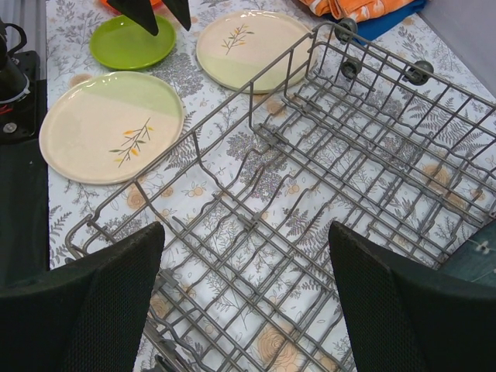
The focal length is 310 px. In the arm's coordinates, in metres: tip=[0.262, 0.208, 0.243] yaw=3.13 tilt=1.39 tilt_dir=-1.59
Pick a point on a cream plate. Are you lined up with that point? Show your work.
Cream plate: at (118, 119)
Spot straight below the gripper: (244, 303)
Offset right in the picture ~ -0.193 m
Offset up in the picture ~ 0.263 m
Picture right, in the arm's axes = (cos(yaw), sin(yaw)) = (cos(3.13), sin(3.13)) = (-1.000, 0.012)
Picture up, in the arm's axes = (-sin(yaw), cos(yaw)) = (-0.012, -1.000)
Move = offset right * picture right + offset up * picture up = -0.193 * (-1.000, 0.012) + 0.263 * (-0.012, -1.000) = (0.190, -0.265) m
New position = tip + move = (0.262, 0.208) + (0.190, -0.265) = (0.452, -0.057) m
Length of the move = sqrt(0.190**2 + (-0.265)**2) = 0.326 m
Lined up (within 0.02 m)? 0.326 >= 0.02, so no
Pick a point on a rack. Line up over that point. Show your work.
Rack: at (366, 149)
Spot straight below the gripper: (244, 303)
Offset right in the picture ~ 0.173 m
Offset up in the picture ~ 0.206 m
Picture right, in the arm's axes = (cos(yaw), sin(yaw)) = (cos(3.13), sin(3.13)) = (-1.000, 0.012)
Picture up, in the arm's axes = (-sin(yaw), cos(yaw)) = (-0.012, -1.000)
Move = offset right * picture right + offset up * picture up = 0.173 * (-1.000, 0.012) + 0.206 * (-0.012, -1.000) = (-0.175, -0.204) m
New position = tip + move = (0.262, 0.208) + (-0.175, -0.204) = (0.087, 0.004) m
Length of the move = sqrt((-0.175)**2 + (-0.204)**2) = 0.269 m
Already lined up (within 0.02 m)? 0.269 >= 0.02, so no
